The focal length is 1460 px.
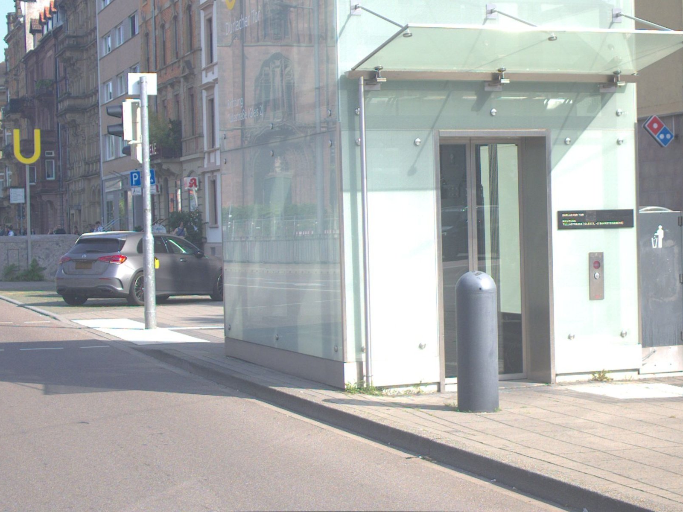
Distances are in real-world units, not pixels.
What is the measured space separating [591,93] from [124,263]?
1658cm

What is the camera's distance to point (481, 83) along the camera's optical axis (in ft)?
39.3

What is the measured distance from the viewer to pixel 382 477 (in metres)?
9.11

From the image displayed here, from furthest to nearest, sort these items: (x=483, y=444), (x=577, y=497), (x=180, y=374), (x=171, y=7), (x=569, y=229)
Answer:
(x=171, y=7) > (x=180, y=374) > (x=569, y=229) > (x=483, y=444) > (x=577, y=497)

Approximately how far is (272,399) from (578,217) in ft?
9.97

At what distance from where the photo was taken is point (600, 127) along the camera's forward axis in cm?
1262

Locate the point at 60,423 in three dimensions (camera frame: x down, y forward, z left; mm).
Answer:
(1338, 11760, 2258)

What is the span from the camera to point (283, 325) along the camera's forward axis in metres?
13.6

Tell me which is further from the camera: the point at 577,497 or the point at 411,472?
the point at 411,472

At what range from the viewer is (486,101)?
40.0 feet

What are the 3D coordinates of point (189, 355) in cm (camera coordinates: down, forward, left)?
(116, 1731, 180)

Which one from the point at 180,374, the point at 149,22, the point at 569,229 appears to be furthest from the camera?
the point at 149,22

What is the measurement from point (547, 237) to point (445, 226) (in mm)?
1152

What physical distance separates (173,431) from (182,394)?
2353 millimetres

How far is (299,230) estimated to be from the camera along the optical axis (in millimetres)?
13072

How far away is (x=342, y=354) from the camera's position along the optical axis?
12273 millimetres

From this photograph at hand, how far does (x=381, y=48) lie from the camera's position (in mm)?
11891

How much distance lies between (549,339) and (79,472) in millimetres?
4874

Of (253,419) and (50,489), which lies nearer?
(50,489)

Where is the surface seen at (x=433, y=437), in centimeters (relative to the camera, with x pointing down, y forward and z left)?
(126, 1019, -64)

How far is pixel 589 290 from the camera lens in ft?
41.4

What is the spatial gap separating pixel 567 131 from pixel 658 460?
4113 mm
